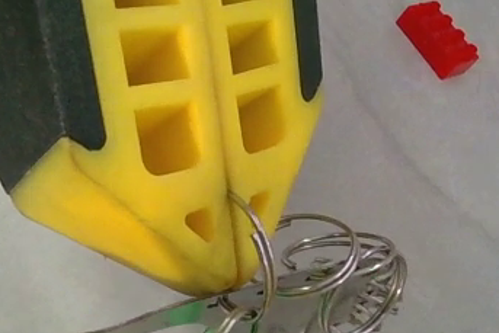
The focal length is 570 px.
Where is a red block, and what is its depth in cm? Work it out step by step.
Location: (441, 42)
Endpoints: (411, 6), (464, 70)
Span in pixels = √((464 - 411)² + (70 - 6)²) = 83 px
True span ≈ 6.7 cm
Distance = focal length · true span / span in pixels = 570 · 6.7 / 83 = 46.0 cm
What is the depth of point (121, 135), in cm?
8.0
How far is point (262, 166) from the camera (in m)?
0.10
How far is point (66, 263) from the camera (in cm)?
27.9
